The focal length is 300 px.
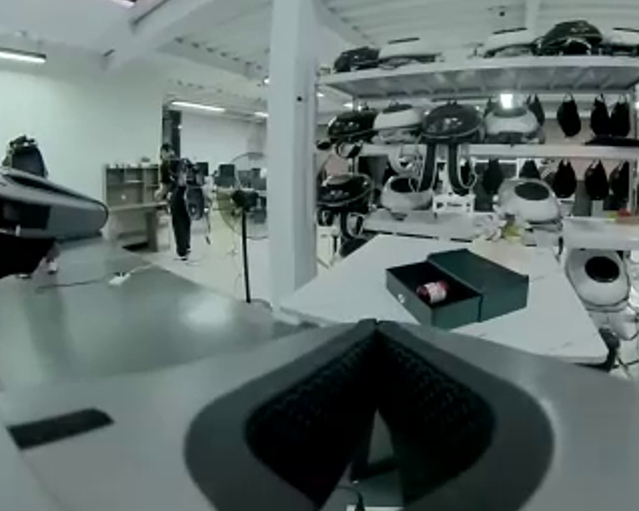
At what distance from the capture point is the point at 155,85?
4.362m

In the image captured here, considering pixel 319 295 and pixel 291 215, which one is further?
pixel 291 215

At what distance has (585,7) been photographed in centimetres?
146.0

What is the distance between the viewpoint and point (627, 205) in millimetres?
1314

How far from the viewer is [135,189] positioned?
4535 mm

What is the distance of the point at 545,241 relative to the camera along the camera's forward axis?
1197 mm

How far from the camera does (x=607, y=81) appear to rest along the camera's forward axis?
1008 millimetres

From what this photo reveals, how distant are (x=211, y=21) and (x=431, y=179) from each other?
2.554 metres

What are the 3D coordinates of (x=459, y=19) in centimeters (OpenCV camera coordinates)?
(137.7, -235.9, 224.3)

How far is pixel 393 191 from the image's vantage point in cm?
171.4

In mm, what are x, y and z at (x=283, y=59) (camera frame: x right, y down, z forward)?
(-265, -1180, 1626)

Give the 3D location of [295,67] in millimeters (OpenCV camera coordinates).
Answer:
(-180, -1100, 1593)

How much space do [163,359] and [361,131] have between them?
184.2 centimetres

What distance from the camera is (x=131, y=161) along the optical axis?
4414mm

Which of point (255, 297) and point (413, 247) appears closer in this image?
point (413, 247)

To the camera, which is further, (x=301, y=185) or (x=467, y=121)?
(x=301, y=185)

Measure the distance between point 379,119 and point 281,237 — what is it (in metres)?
0.958

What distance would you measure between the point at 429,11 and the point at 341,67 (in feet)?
5.463

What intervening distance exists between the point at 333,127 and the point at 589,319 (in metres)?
1.659

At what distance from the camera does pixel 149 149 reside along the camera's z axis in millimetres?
4613

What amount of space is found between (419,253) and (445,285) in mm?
398

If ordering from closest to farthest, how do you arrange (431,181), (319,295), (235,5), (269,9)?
(319,295) → (431,181) → (235,5) → (269,9)

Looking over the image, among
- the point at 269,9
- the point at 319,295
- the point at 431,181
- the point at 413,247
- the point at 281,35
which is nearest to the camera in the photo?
the point at 319,295
